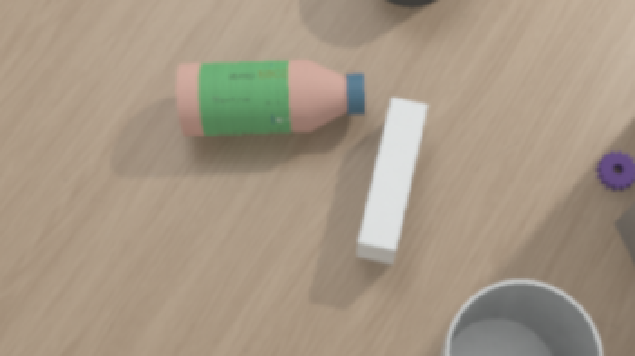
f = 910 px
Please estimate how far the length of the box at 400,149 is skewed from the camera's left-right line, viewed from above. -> 77 deg.
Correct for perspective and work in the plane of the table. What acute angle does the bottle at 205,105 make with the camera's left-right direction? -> 1 deg.
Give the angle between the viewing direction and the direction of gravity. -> 19 deg.
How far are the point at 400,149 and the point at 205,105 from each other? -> 14 centimetres.
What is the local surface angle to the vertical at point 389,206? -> 90 deg.
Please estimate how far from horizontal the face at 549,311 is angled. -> 88 deg.
